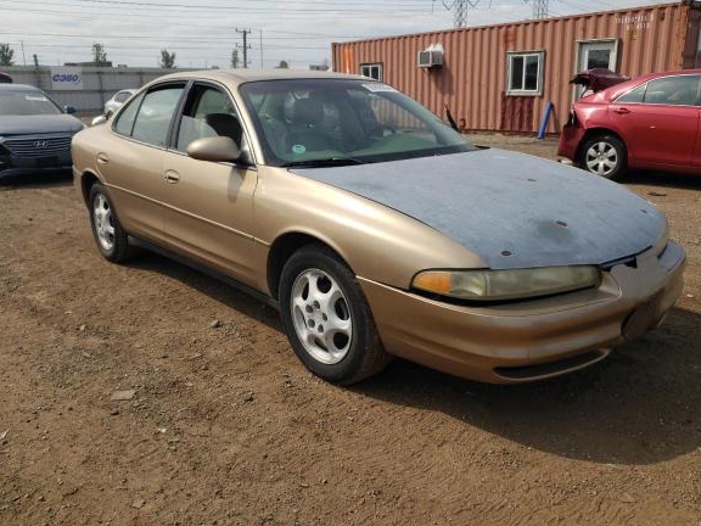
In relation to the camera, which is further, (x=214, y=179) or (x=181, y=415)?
(x=214, y=179)

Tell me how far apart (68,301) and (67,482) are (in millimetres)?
2381

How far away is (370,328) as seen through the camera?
10.1 ft

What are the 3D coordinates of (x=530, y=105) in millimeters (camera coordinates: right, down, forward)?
(4325, -3798, 15864)

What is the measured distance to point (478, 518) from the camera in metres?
2.42

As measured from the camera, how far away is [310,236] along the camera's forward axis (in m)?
3.32

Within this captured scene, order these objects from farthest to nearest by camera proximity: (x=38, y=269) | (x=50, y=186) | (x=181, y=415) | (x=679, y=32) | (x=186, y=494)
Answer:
(x=679, y=32) > (x=50, y=186) > (x=38, y=269) > (x=181, y=415) > (x=186, y=494)

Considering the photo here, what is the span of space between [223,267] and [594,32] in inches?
499

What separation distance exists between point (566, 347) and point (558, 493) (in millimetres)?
585

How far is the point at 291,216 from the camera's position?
3363 millimetres

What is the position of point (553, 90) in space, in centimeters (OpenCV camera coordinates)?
(471, -400, 1529)

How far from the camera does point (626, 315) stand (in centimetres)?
291

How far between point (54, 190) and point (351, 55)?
13.1m

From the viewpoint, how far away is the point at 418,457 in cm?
280

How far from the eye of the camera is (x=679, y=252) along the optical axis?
3.49m

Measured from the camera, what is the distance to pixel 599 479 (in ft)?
8.58

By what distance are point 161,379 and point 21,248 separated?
11.7ft

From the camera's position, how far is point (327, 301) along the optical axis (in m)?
3.26

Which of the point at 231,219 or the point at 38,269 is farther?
the point at 38,269

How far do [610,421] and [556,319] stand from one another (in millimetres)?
675

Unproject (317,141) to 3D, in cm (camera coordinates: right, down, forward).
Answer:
(-19, -71, 384)

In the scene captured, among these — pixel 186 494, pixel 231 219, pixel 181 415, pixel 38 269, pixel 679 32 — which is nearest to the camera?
pixel 186 494

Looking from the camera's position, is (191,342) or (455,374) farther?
(191,342)
